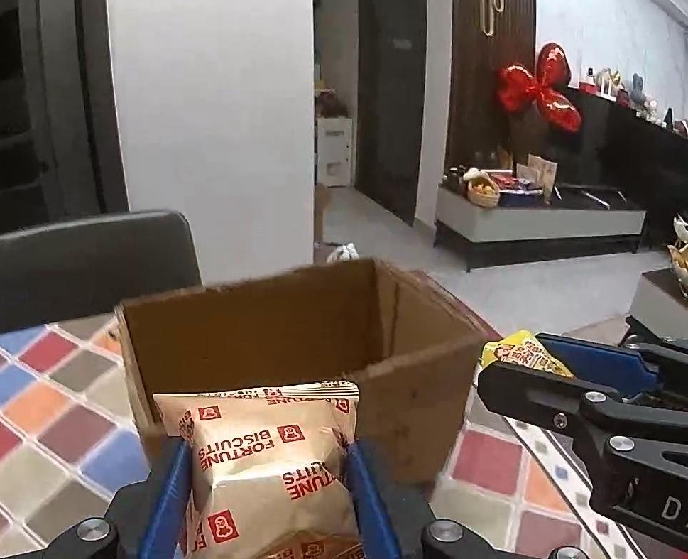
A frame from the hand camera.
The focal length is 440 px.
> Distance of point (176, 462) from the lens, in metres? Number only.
0.093
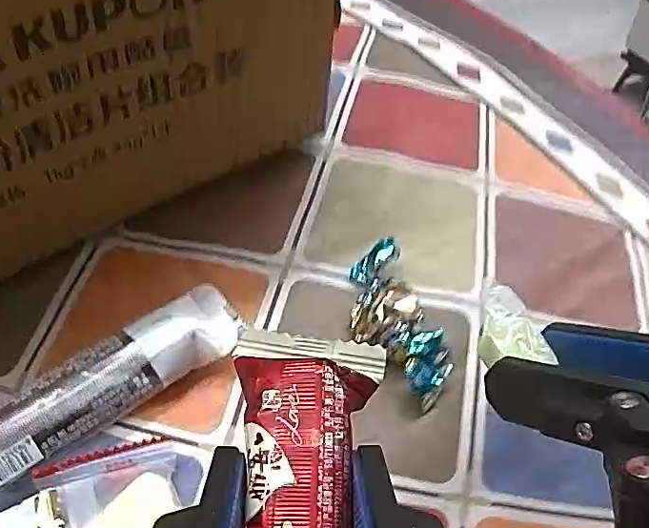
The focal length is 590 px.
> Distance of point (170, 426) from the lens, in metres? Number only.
0.173
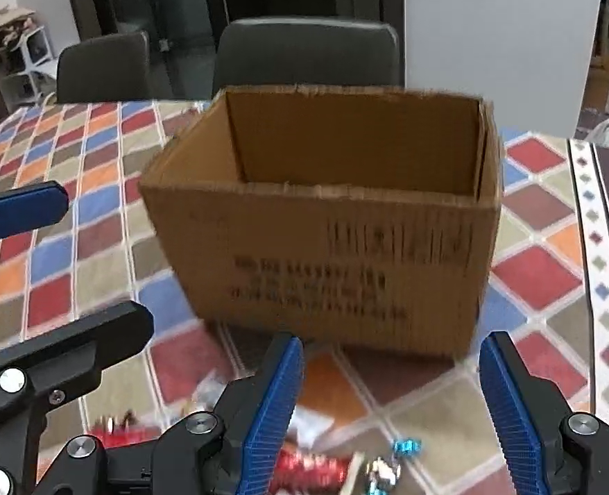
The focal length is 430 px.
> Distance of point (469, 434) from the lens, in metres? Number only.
0.264
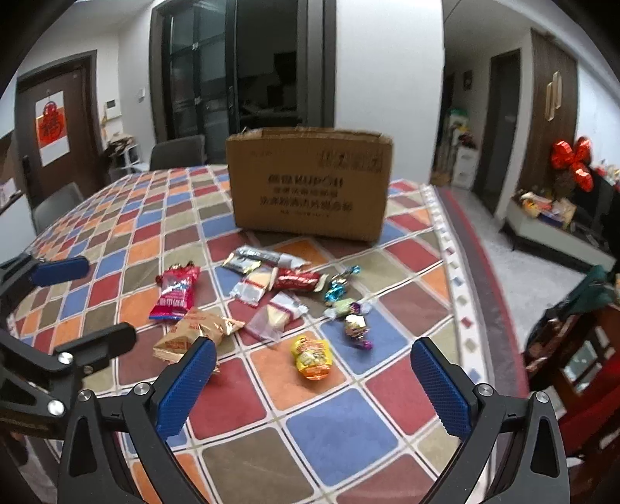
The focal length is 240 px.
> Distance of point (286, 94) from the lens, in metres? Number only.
2.949
